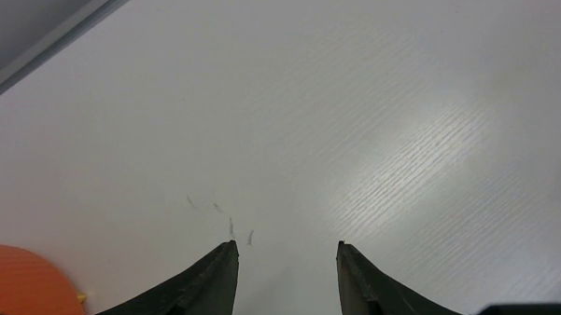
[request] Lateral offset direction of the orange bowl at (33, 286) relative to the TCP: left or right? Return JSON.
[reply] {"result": "left"}
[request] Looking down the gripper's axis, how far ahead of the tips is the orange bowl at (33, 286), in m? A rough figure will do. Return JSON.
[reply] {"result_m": 0.03}
